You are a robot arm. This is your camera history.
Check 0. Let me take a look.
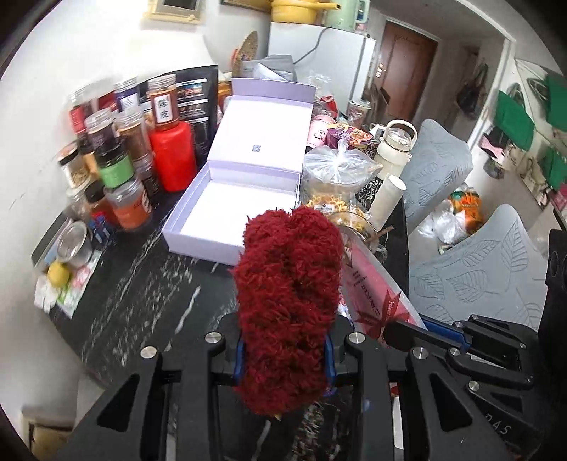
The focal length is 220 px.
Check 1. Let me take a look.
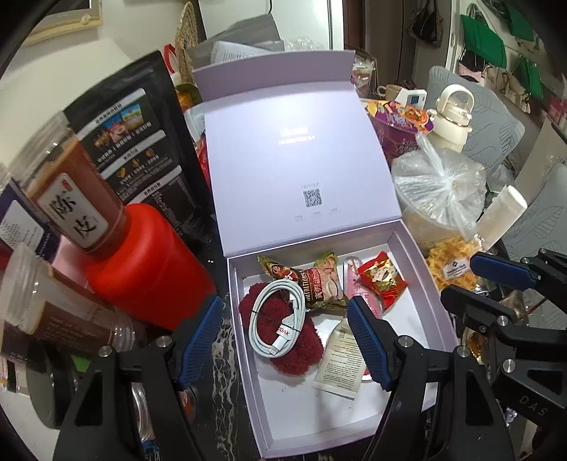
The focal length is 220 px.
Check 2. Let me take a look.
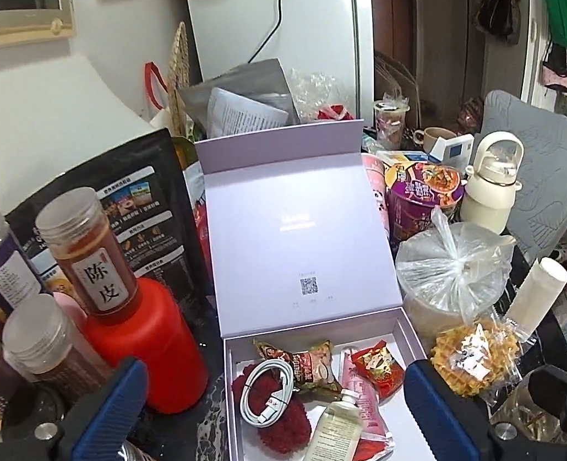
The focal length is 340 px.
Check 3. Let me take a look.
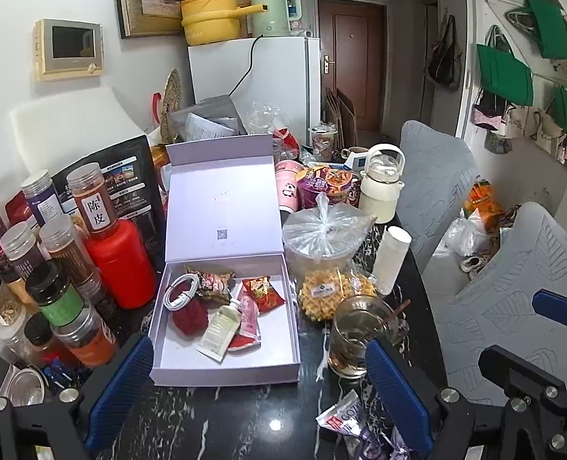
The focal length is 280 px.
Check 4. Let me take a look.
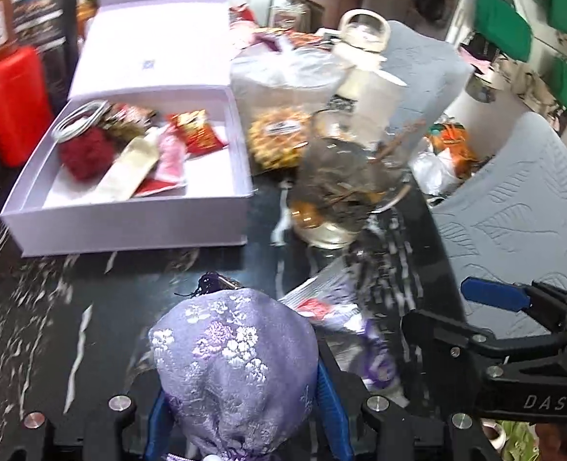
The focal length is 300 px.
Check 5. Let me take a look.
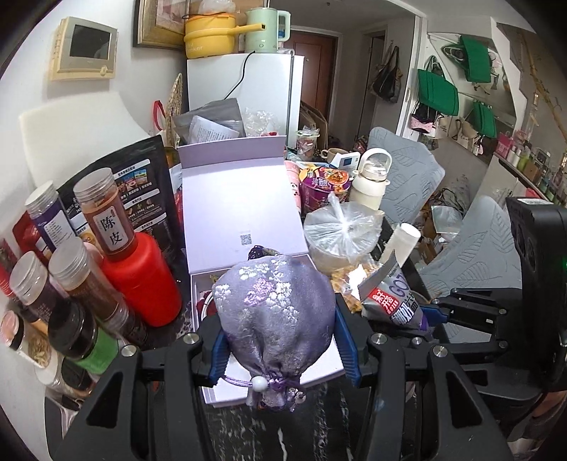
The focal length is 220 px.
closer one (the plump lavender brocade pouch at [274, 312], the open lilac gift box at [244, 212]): The plump lavender brocade pouch
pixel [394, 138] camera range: 73.1 cm
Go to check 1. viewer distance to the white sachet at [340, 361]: 19.9 cm
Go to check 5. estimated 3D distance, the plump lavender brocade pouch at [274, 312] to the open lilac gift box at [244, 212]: 33.8 cm
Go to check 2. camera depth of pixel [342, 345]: 41.1 cm
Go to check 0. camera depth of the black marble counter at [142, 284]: 32.4 cm
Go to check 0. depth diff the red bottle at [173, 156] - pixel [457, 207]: -101.4 cm
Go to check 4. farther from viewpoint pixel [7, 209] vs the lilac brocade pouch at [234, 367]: Pixel [7, 209]
